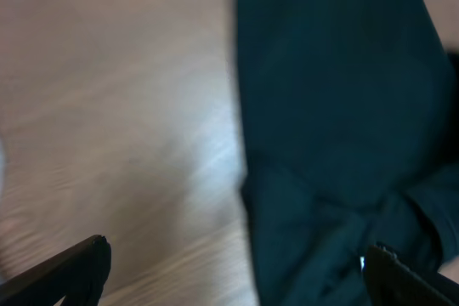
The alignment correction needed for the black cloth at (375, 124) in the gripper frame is 18.4 cm to the right and 5.6 cm down.
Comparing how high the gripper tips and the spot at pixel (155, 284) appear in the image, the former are higher.
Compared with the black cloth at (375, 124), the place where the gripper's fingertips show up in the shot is lower.
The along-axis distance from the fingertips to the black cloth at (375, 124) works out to 28.1 cm.
